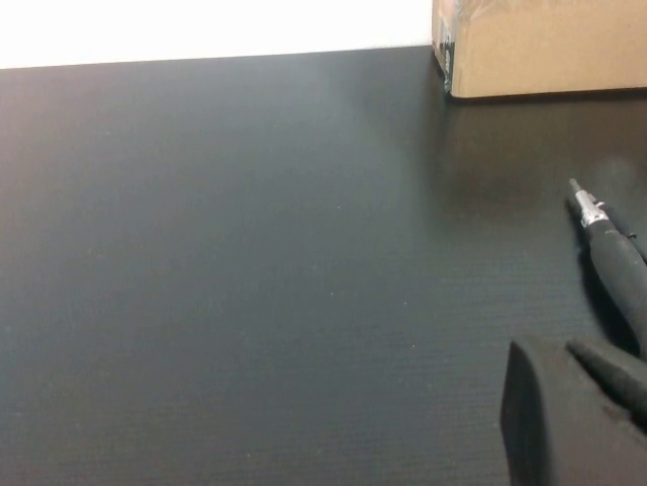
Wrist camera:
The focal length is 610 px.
(1) what is distance between the point at (x=557, y=471) and the cardboard box at (x=546, y=47)
Solution: In the real scene, the point at (x=557, y=471) and the cardboard box at (x=546, y=47) are separated by 17.2 inches, point to point.
(2) What's the camera depth reading for the cardboard box at (x=546, y=47)?
Solution: From where the picture was taken, the cardboard box at (x=546, y=47) is about 17.7 inches away.
(3) what depth is the point at (x=557, y=471) at
Solution: The range from the camera to the point at (x=557, y=471) is 2.9 inches.
(4) The point at (x=168, y=183) — depth?
Solution: The camera is separated from the point at (x=168, y=183) by 17.0 inches.
(5) Which is nearer to us in this shot, the point at (x=561, y=369) or the point at (x=440, y=110)?
Solution: In the depth comparison of the point at (x=561, y=369) and the point at (x=440, y=110), the closer one is the point at (x=561, y=369).
(6) Compute the depth of the point at (x=378, y=187) in camera coordinates.
Solution: Seen from the camera, the point at (x=378, y=187) lies at a depth of 16.2 inches.
(7) i need the depth for the point at (x=622, y=295)
Solution: Along the camera's viewing axis, the point at (x=622, y=295) is 12.1 inches out.
